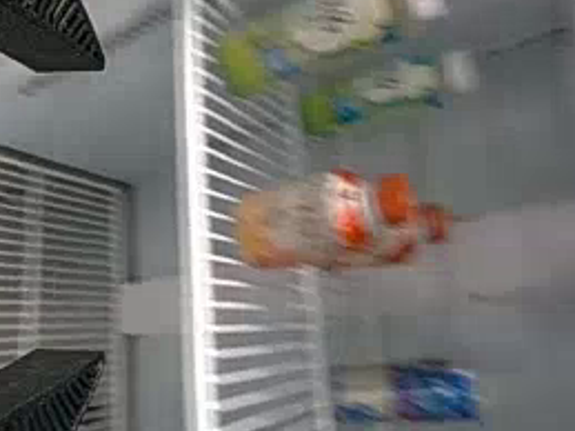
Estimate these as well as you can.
1. Give me the range from the camera to point (65, 207). Answer in inches. Answer in JSON.
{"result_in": 31.3}
2. By how much does the camera's distance to point (311, 256) exceed its distance to point (14, 36) (inches)? Answer in JSON.
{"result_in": 8.1}
3. What's the depth to point (69, 192) (inches)? Answer in JSON.
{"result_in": 31.8}
4. How far back from the lens is point (192, 263) (inches)? Answer in JSON.
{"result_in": 13.2}
5. Any idea how far point (389, 5) is from point (192, 263) (inches)? Answer in JSON.
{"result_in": 9.0}
6. Point (389, 5) or point (533, 7): which one is nearer the camera? Answer in JSON.
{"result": "point (389, 5)"}
